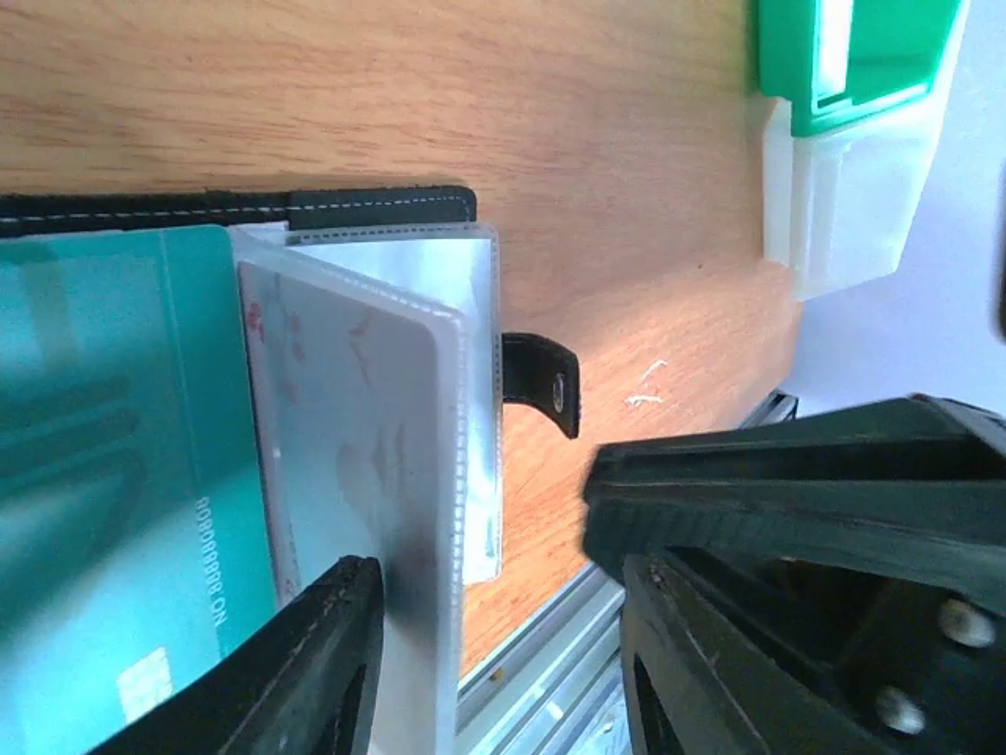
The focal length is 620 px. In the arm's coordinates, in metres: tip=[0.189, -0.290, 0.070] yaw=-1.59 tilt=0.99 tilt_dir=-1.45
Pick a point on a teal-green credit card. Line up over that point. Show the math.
Teal-green credit card: pixel (137, 573)
Spot straight below the gripper: (308, 501)
Offset right in the picture: about -0.031 m
Offset up in the picture: about 0.000 m
Picture right, in the arm's axes = (cos(yaw), sin(yaw)) = (cos(-1.59), sin(-1.59)) = (-0.019, -1.000)
Picture up, in the arm's axes = (-sin(yaw), cos(yaw)) = (1.000, -0.019)
Move = offset right * picture right + offset up * picture up = -0.031 * (-0.019, -1.000) + 0.000 * (1.000, -0.019) = (0.001, 0.031) m
Goal = tip + move = (0.189, -0.290) + (0.001, 0.031) = (0.190, -0.259) m
Length of the move = sqrt(0.001^2 + 0.031^2) = 0.031 m
Lined up already (within 0.02 m)? 0.031 >= 0.02, so no
